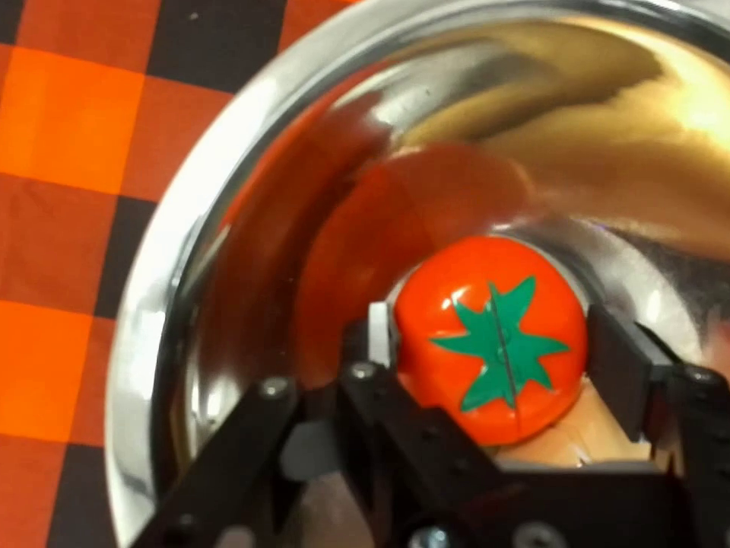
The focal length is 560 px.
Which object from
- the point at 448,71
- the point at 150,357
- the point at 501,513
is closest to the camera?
the point at 501,513

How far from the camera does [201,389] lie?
4.87 inches

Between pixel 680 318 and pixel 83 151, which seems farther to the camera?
pixel 83 151

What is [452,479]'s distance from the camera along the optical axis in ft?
0.281

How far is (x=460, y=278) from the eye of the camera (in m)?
0.154

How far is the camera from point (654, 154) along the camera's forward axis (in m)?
0.147

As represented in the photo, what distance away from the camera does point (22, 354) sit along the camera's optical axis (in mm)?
182

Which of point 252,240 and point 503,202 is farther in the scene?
point 503,202

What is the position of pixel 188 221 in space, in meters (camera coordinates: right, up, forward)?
(-0.034, 0.010, 0.108)

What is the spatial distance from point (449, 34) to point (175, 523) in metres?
0.106

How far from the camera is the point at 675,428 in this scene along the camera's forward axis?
0.315 ft

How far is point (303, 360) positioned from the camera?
0.506 feet

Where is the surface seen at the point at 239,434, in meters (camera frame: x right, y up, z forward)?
(-0.023, -0.030, 0.104)

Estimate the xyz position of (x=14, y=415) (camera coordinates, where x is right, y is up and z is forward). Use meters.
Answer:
(-0.111, -0.045, 0.181)

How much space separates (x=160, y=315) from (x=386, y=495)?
55 millimetres

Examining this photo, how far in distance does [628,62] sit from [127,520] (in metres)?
0.145

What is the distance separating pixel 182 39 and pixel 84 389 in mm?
119

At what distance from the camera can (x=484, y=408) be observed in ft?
0.486

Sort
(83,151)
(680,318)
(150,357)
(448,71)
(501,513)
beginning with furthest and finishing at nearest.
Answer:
(83,151) → (680,318) → (448,71) → (150,357) → (501,513)

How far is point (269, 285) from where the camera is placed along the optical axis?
13.8 centimetres

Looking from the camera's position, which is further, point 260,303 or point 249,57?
point 249,57

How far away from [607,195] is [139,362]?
13.0 centimetres

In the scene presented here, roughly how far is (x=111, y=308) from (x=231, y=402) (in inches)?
2.90
